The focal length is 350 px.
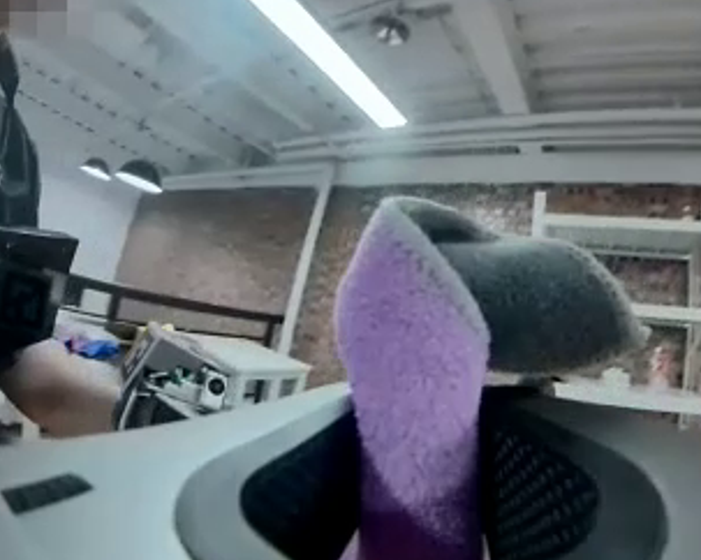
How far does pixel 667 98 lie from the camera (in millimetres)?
1552

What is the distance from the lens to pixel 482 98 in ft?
7.588

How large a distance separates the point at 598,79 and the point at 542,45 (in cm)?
51.5

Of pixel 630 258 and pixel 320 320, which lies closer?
pixel 630 258

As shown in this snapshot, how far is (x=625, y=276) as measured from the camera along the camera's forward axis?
1.763 meters

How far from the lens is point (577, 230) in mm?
1554

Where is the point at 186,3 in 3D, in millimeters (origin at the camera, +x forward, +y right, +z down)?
(1933, -1265, -1848)

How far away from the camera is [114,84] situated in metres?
3.081

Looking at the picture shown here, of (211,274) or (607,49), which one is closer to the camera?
(607,49)

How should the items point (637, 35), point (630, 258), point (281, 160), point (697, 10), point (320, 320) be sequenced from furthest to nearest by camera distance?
point (281, 160) > point (320, 320) > point (630, 258) > point (637, 35) > point (697, 10)

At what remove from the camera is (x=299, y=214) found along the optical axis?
367.8 centimetres

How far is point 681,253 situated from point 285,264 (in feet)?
11.101

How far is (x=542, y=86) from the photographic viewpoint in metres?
1.971

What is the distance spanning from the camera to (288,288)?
355.1 cm

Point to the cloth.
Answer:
[410,461]

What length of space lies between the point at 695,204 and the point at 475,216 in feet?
5.161

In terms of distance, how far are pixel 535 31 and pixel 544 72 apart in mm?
406

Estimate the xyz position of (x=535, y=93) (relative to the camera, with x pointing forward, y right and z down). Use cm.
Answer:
(198.3, 128.5, -129.9)
